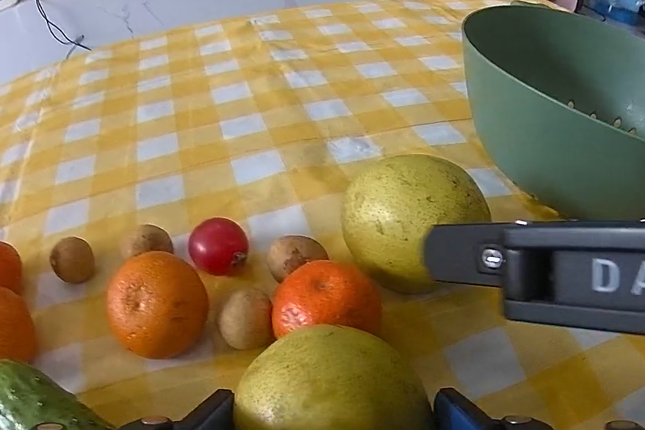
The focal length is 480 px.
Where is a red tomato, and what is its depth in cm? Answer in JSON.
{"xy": [218, 246], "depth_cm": 22.3}
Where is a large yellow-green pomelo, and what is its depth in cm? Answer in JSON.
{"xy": [333, 421], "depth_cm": 12.0}
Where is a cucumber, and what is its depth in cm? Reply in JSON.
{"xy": [37, 405], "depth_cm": 14.8}
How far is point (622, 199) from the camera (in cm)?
21.5
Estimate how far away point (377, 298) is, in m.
0.195
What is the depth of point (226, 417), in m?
0.130
